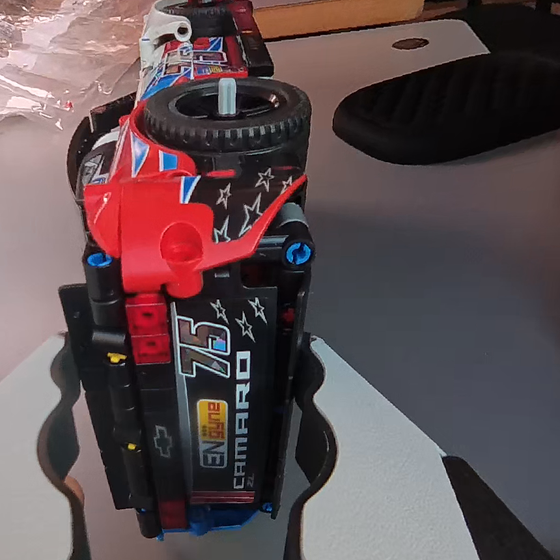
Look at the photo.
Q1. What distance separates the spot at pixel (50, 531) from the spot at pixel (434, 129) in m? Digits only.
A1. 0.393

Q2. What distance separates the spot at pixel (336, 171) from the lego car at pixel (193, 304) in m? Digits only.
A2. 0.314

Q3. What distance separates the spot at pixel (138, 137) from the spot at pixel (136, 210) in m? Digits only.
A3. 0.031

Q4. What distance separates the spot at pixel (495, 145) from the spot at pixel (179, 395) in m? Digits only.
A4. 0.361

